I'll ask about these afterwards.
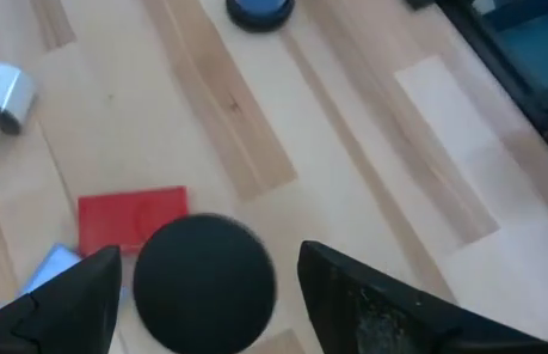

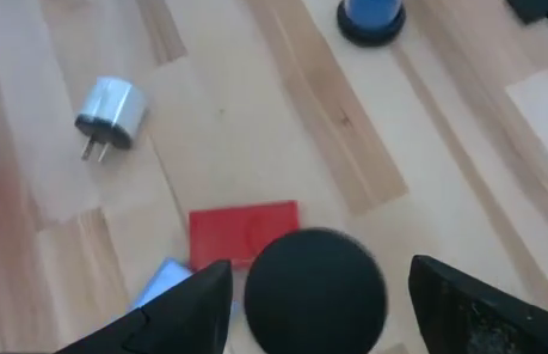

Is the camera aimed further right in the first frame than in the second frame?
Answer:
yes
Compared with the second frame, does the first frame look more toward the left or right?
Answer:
right
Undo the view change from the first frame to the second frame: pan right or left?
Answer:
right
